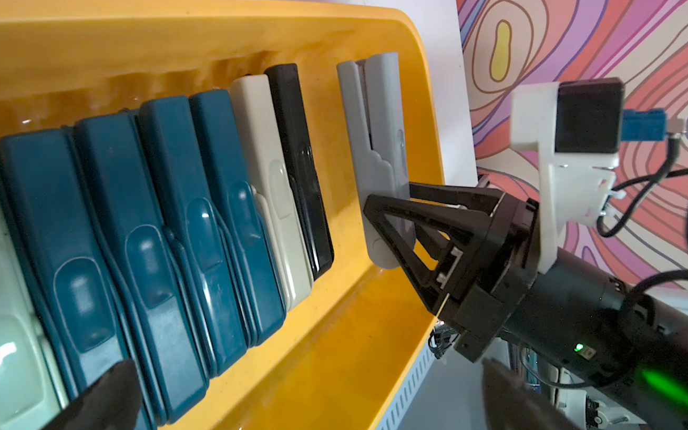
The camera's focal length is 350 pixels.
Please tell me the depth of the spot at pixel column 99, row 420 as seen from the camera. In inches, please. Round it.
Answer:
3 inches
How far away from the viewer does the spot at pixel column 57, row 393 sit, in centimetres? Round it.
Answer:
13 centimetres
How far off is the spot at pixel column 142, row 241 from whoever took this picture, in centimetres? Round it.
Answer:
15 centimetres
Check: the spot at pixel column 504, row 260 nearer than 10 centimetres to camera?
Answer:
no
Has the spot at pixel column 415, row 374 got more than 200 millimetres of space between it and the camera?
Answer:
yes
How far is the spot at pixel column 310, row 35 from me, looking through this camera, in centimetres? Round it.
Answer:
22 centimetres
